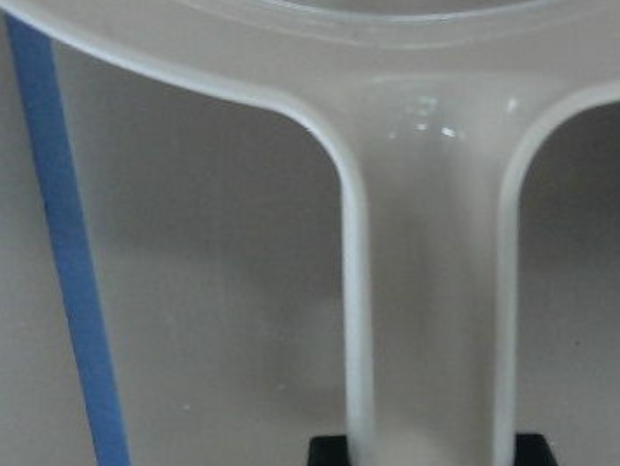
am i right that pixel [69, 284] is further from camera than pixel [193, 44] Yes
What's farther from the viewpoint: pixel [13, 253] or pixel [508, 396]? The farther one is pixel [13, 253].
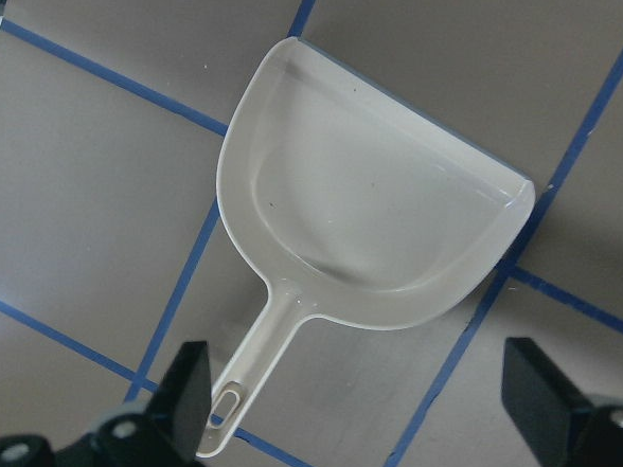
am i right that pixel [321, 244] is further from camera than pixel [43, 451] Yes
